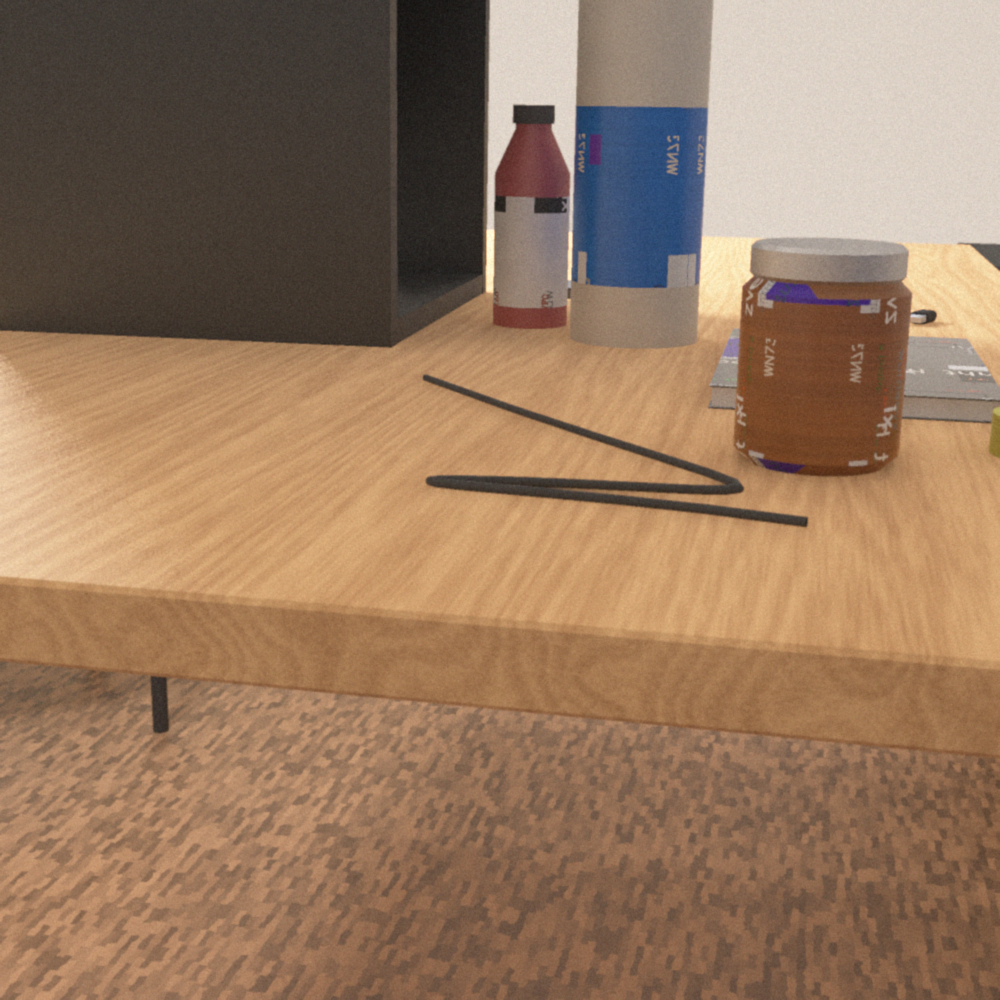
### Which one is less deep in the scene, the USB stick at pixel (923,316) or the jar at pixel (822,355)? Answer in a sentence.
Of the two, the USB stick at pixel (923,316) and the jar at pixel (822,355), the one nearest the camera is the jar.

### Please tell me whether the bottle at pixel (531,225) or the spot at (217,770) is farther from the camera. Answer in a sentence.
In this photo, of the bottle at pixel (531,225) and the spot at (217,770), the more distant one is the spot at (217,770).

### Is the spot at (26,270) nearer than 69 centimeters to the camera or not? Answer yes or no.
No.

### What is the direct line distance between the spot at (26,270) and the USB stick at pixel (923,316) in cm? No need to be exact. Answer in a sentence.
The distance from the spot at (26,270) to the USB stick at pixel (923,316) is 65 centimeters.

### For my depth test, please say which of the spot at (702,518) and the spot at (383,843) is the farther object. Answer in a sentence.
As for the spot at (702,518) and the spot at (383,843), the farther away is the spot at (383,843).

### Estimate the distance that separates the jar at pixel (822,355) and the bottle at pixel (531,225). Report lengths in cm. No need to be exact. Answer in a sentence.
The 3D distance between the jar at pixel (822,355) and the bottle at pixel (531,225) comes to 46 centimeters.

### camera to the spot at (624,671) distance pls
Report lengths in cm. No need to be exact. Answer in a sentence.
The distance between the lens and the spot at (624,671) is 45 centimeters.

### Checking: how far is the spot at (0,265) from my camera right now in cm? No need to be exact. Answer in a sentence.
The distance from the camera to the spot at (0,265) is 100 centimeters.

